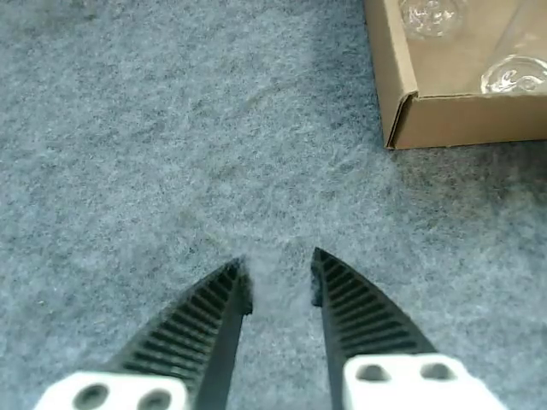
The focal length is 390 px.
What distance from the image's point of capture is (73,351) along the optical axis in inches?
6.27

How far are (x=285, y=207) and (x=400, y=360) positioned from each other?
100mm

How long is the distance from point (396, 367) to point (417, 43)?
17.3cm

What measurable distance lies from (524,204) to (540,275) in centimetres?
3.0

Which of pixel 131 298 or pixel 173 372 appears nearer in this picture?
pixel 173 372

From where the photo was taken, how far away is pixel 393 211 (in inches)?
6.58

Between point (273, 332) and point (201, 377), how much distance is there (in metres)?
0.076

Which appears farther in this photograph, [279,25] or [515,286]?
[279,25]

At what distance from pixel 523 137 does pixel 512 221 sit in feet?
0.126

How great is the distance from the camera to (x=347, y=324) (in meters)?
0.095

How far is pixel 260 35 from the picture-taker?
0.212 meters

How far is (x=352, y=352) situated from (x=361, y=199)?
0.094 metres

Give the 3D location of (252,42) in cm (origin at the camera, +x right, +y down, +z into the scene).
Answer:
(-1.1, -8.7, 21.1)

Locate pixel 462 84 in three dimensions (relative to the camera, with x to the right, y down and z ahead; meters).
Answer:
(0.092, -0.057, 0.187)

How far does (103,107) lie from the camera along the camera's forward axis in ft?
0.670

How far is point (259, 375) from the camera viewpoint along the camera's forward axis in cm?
14.8

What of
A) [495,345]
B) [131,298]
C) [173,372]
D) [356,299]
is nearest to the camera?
[173,372]

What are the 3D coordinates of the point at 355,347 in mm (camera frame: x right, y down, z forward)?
(19, 33, 87)

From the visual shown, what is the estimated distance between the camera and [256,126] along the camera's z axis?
0.190 m

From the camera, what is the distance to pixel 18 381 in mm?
157

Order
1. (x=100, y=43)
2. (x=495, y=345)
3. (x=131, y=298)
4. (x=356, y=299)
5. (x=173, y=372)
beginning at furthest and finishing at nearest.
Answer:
(x=100, y=43)
(x=131, y=298)
(x=495, y=345)
(x=356, y=299)
(x=173, y=372)

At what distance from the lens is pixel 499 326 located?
0.146 m

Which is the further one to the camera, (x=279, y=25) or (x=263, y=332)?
(x=279, y=25)
